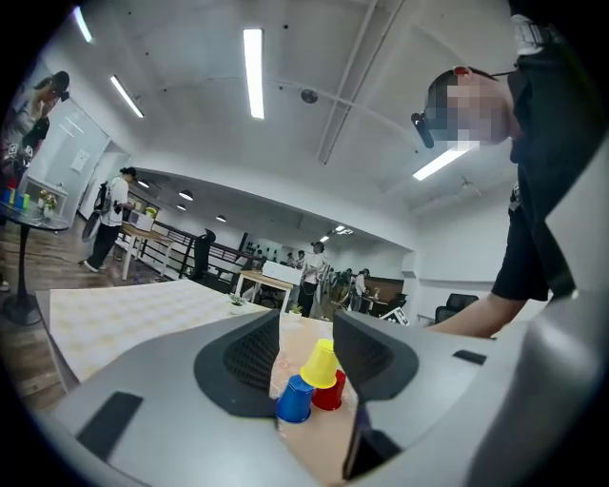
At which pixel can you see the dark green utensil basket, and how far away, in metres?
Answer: I'd need a view that shows the dark green utensil basket, and this one doesn't.
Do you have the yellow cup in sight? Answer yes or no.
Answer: Yes.
